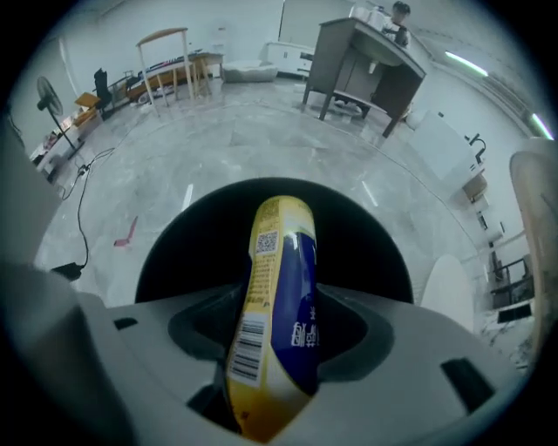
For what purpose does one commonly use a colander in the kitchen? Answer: A colander is commonly used to drain water from foods such as cooked pasta or washed vegetables.
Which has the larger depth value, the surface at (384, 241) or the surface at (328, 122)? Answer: the surface at (328, 122)
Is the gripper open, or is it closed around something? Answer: The gripper is closed around an object that it is holding.
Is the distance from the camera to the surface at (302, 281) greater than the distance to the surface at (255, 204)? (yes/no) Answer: no
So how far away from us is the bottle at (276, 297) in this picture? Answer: 7.3 centimeters
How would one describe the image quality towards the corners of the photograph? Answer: Dark, with heavy vignetting.
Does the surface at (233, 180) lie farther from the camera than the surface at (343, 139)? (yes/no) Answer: no
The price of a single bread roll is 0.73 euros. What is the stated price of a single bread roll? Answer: The stated price of a single bread roll is 0.73 euros.
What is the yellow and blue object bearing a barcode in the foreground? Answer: It is a plastic bottle with a printed label.
